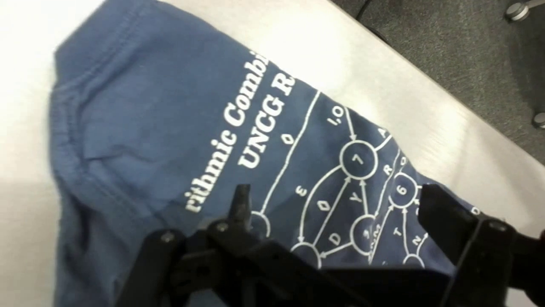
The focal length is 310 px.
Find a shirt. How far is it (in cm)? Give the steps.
Position in the image: (157, 111)
Edge pixels: (50, 158), (383, 128)
Size in pixels = √((383 - 50)² + (158 - 128)²) = 334 px
Real size ≈ 20.7 cm
Distance from the camera = focal length × real size / size in pixels = 310 × 20.7 / 334 = 19.2 cm
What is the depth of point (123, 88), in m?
0.179
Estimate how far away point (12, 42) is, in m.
0.177
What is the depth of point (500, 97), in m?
1.341
